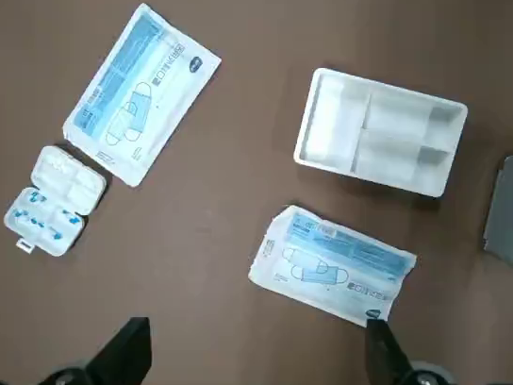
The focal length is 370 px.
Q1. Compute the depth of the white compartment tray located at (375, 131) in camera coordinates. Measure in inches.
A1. Roughly 22.4 in.

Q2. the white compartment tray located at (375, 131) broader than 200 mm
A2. No.

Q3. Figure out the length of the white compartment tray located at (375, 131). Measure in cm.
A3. Roughly 23.7 cm.

